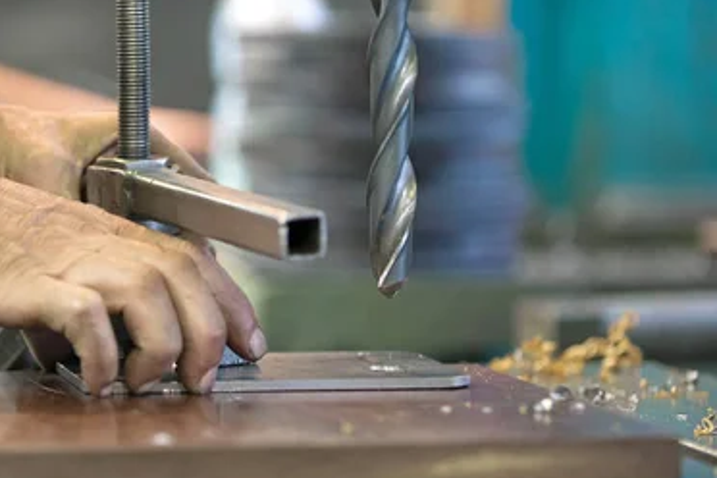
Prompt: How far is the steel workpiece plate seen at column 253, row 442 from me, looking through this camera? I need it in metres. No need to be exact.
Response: 0.96

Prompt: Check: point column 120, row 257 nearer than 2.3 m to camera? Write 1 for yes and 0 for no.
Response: 1

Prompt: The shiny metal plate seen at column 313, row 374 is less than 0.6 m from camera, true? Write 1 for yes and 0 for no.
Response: 0

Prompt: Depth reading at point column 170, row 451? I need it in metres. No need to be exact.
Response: 0.95

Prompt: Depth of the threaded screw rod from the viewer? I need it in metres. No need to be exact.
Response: 1.17

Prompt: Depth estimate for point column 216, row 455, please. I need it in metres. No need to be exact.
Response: 0.95

